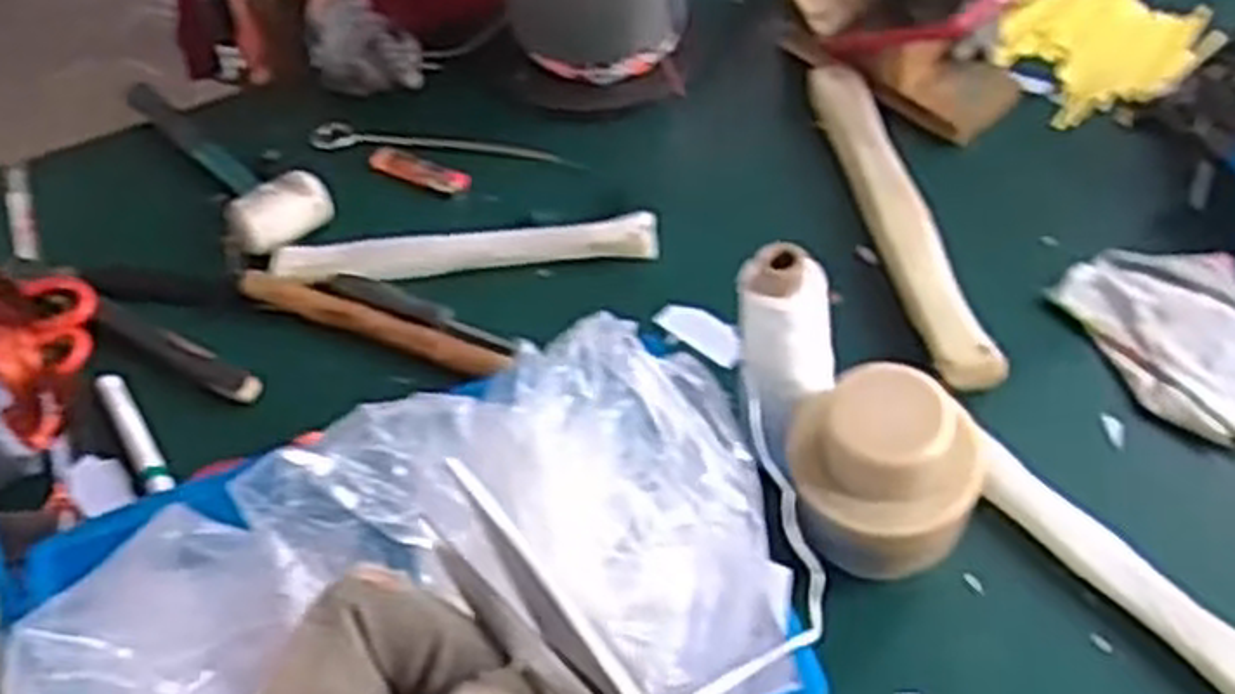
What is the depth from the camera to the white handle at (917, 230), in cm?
97.4
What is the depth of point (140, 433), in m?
0.904
